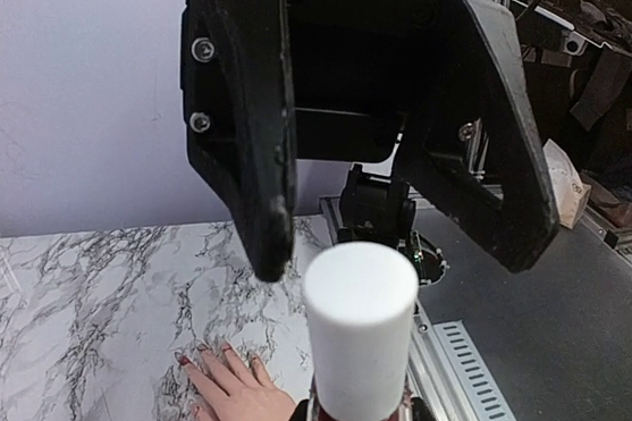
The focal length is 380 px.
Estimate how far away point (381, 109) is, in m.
0.13
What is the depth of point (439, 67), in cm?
11.1
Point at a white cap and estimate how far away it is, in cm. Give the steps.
Location: (359, 287)
Endpoints: (310, 333), (410, 333)
Apparent size = 410 - 310 = 100 px
Physical size: about 1.5 cm
Depth = focal length * physical size / apparent size = 380 * 1.5 / 100 = 5.7 cm
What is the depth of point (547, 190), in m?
0.07
